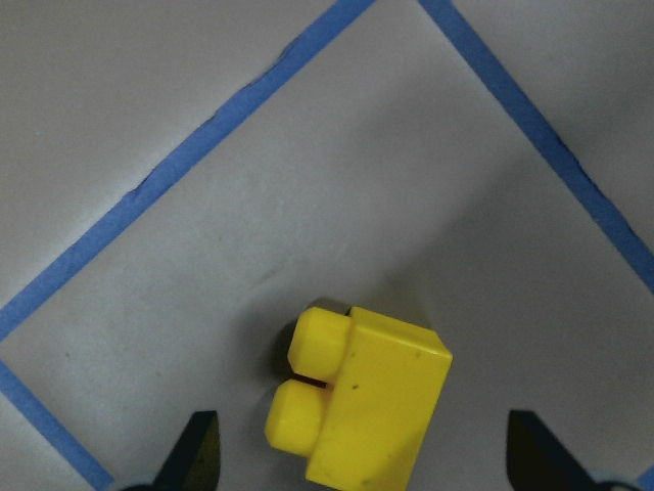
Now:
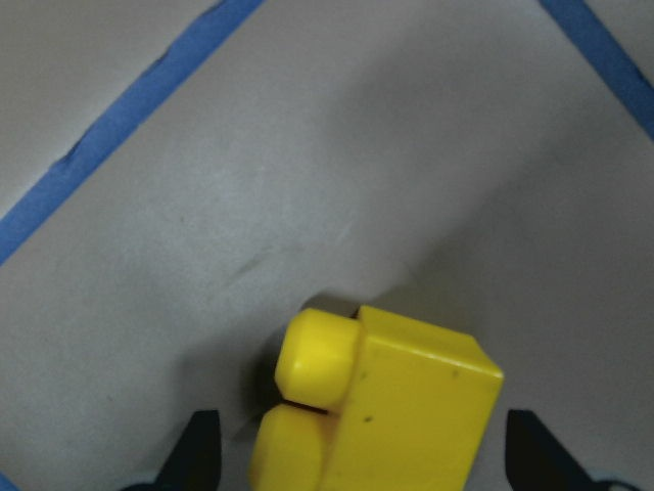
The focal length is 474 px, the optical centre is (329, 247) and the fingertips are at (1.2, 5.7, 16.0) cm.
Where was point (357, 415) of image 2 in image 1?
[347, 383]
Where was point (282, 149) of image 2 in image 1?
[297, 188]
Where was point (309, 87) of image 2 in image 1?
[318, 142]
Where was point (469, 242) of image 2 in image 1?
[433, 261]
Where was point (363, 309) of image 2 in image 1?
[354, 309]
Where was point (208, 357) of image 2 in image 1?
[236, 342]
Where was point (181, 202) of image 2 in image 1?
[220, 225]
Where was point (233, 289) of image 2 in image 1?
[256, 292]
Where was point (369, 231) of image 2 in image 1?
[359, 250]
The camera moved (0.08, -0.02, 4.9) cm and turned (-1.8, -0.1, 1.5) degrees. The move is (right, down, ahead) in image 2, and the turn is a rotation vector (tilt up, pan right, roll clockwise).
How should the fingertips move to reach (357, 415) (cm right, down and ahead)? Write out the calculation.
In image 1: (347, 383)
Lens distortion: small
Corrected for the turn = (347, 383) rotated by (1.8, 0.1, -1.5) degrees = (351, 367)
Shift in y = 367 - 415 = -48 px
Pixels from centre = 367 - 247 = 120 px
Depth = (focal length * move down - pixels from centre * move ahead) / shift = (474 * (-0.02) - 120 * 4.9) / (-48) = (-9.48 - 588) / (-48) = -597.48 / (-48) = 12.4 cm
Right of the camera = (x - centre x) * depth / focal length = (357 - 329) * 12.4 / 474 = 0.7 cm
Down from the camera = (y - centre y) * depth / focal length = (415 - 247) * 12.4 / 474 = 4.4 cm
Offset = (right, down, depth) - fingertips = (0.7, 4.4, 12.4) - (1.2, 5.7, 16.0) = (-0.5, -1.3, -3.6) cm
Between the fingers? maybe
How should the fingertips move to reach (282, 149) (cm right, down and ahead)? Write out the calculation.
In image 1: (297, 188)
Lens distortion: small
Corrected for the turn = (297, 188) rotated by (1.8, 0.1, -1.5) degrees = (296, 174)
Shift in y = 174 - 149 = 25 px
Pixels from centre = 174 - 247 = -73 px
Depth = (focal length * move down - pixels from centre * move ahead) / shift = (474 * (-0.02) - (-73) * 4.9) / 25 = (-9.48 - (-357.7)) / 25 = 348.22 / 25 = 13.9 cm
Right of the camera = (x - centre x) * depth / focal length = (282 - 329) * 13.9 / 474 = -1.4 cm
Down from the camera = (y - centre y) * depth / focal length = (149 - 247) * 13.9 / 474 = -2.9 cm
Offset = (right, down, depth) - fingertips = (-1.4, -2.9, 13.9) - (1.2, 5.7, 16.0) = (-2.6, -8.6, -2.1) cm
Between the fingers? no
